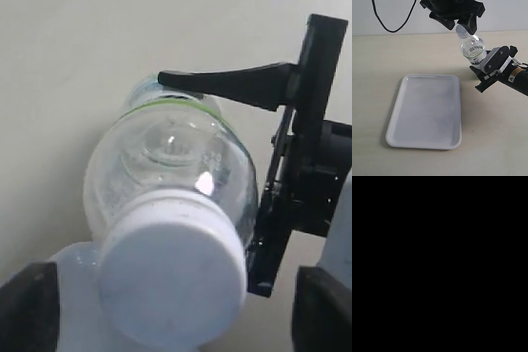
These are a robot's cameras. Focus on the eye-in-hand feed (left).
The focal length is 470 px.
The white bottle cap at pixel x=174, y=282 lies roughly 0.007 m from the fingertips.
